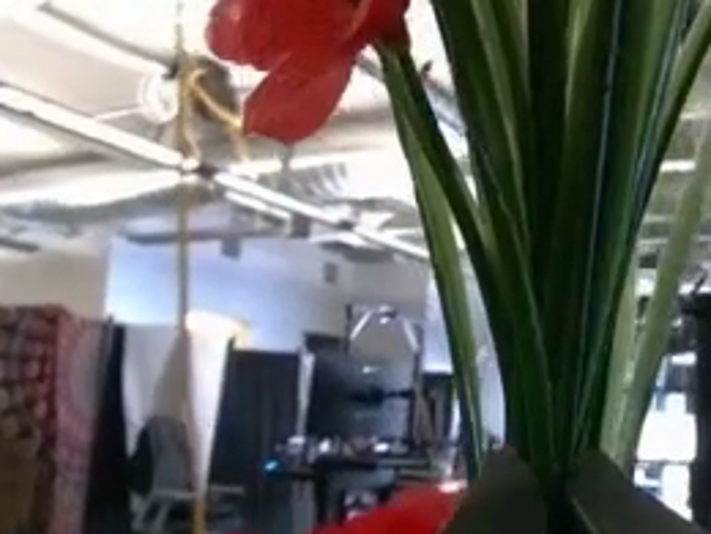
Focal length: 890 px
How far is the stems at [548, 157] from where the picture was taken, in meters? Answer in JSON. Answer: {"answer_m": 0.105}
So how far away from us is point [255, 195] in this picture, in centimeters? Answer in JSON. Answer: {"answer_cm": 546.0}
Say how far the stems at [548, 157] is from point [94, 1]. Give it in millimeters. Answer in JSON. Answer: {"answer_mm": 4345}
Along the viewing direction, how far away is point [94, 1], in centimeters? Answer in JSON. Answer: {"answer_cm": 414.4}
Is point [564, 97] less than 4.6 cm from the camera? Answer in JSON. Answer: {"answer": false}
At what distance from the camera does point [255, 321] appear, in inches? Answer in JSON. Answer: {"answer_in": 223.2}
